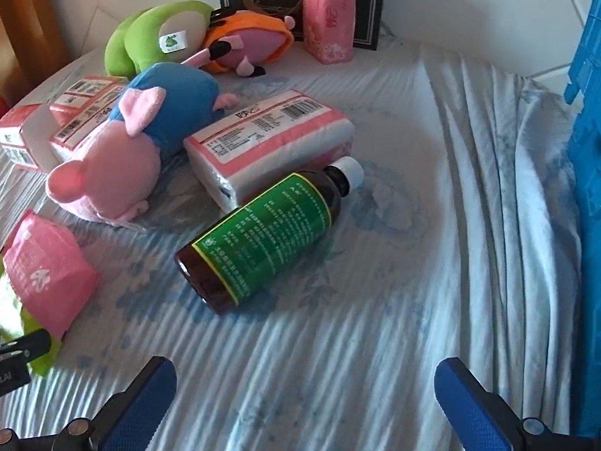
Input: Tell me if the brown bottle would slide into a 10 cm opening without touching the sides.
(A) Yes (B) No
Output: A
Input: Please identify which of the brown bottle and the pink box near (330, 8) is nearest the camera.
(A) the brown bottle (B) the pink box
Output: A
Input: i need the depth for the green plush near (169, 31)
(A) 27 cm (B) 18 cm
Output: A
